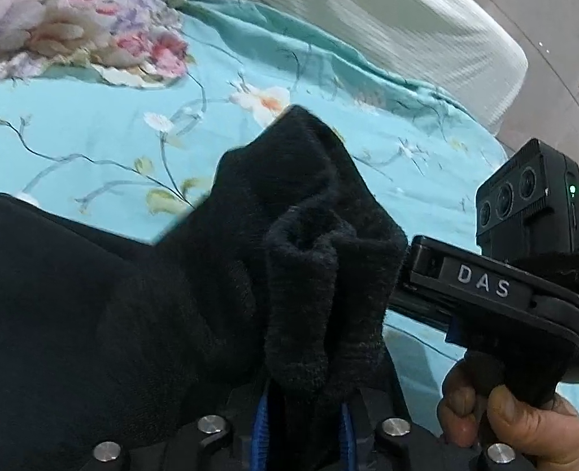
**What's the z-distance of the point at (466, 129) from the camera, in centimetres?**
70.6

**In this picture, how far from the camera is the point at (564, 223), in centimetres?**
12.2

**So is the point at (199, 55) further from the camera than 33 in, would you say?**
No.

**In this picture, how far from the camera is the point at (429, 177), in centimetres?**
47.3

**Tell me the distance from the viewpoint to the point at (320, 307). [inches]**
3.1

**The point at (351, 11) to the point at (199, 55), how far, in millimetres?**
305

